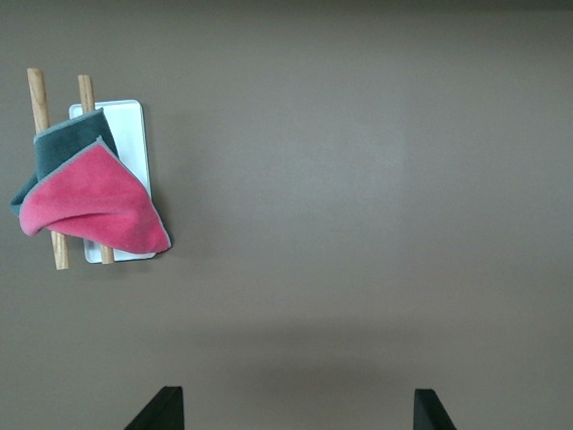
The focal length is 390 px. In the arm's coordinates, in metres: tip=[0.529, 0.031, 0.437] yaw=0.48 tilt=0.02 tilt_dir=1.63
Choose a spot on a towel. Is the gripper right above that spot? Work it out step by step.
Towel: at (82, 193)
Spot straight below the gripper: (316, 267)
Error right in the image: about -0.287 m
Error up in the image: about 0.110 m
Image right, in the arm's axes = (cos(yaw), sin(yaw)) = (cos(0.48), sin(0.48)) = (0.887, 0.462)
Image up, in the arm's axes = (-sin(yaw), cos(yaw)) = (-0.462, 0.887)
Move = error right * image right + error up * image up = -0.287 * (0.887, 0.462) + 0.110 * (-0.462, 0.887) = (-0.305, -0.035) m
New position = tip + move = (0.529, 0.031) + (-0.305, -0.035) = (0.224, -0.004) m
Distance to move = sqrt((-0.305)^2 + (-0.035)^2) = 0.307 m
Lined up (within 0.02 m)? 0.307 >= 0.02, so no
